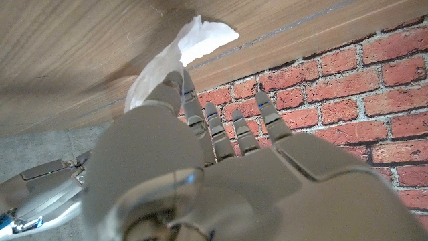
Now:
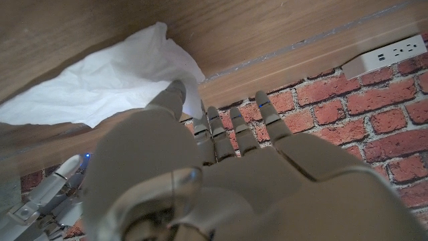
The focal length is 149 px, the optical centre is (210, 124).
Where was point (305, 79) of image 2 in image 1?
[377, 33]
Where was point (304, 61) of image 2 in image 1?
[378, 10]
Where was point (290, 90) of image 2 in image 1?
[355, 46]
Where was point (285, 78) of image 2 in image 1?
[350, 33]
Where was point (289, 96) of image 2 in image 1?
[352, 54]
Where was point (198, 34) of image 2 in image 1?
out of view
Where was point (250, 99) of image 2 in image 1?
[304, 58]
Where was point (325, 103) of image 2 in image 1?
[400, 61]
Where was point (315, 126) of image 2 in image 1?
[380, 87]
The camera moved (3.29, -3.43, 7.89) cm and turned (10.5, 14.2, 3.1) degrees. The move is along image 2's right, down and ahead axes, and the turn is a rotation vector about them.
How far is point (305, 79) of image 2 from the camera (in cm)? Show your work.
Match in image 1: (377, 33)
Lens distortion: small, but non-square pixels can throw off triangulation
Depth ≈ 46.7 cm
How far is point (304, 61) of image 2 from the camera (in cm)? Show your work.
Match in image 1: (378, 10)
Lens distortion: small, but non-square pixels can throw off triangulation
Depth ≈ 30.4 cm
